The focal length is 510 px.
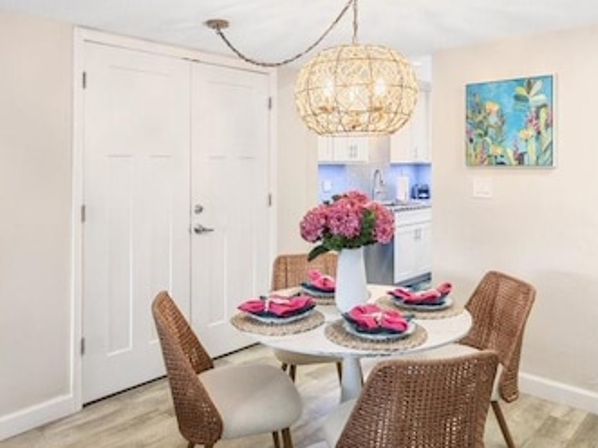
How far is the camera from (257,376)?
2.28 meters

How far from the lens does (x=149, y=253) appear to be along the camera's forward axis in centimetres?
328

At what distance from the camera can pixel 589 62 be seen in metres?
2.75

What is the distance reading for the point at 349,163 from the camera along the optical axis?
571 centimetres

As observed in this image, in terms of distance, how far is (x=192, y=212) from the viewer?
3.47 m

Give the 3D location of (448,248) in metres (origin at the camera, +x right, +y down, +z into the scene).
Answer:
(1.01, 0.15, 3.47)

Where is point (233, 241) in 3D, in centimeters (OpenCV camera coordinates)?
(-47, 11, 376)

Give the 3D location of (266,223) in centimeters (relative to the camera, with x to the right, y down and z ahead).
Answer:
(-25, -2, 398)

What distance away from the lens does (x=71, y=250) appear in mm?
2924

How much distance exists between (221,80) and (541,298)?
251 centimetres

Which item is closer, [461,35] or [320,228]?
[320,228]

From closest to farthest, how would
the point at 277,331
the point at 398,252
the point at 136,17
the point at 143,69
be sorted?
1. the point at 277,331
2. the point at 136,17
3. the point at 143,69
4. the point at 398,252

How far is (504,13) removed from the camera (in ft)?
8.31

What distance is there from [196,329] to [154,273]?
1.78ft

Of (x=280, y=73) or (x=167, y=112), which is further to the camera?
(x=280, y=73)

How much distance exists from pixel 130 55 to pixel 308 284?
175cm

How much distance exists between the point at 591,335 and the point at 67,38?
336 centimetres

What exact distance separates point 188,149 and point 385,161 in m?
3.17

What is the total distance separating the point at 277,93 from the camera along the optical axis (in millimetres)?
3934

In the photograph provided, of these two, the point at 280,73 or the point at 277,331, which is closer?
the point at 277,331

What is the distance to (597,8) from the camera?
2433 millimetres

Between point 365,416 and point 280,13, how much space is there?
1904 mm

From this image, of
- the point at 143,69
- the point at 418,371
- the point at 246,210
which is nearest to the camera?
the point at 418,371
